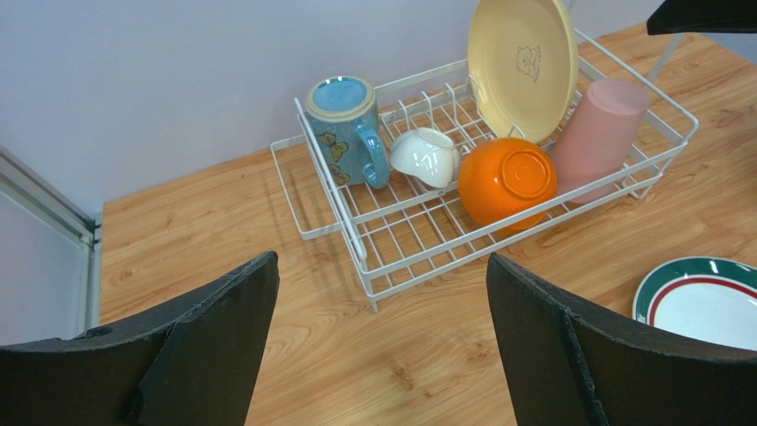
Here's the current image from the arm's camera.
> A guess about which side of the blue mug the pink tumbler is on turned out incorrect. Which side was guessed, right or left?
left
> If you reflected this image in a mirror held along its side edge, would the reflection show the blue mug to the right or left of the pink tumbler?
right
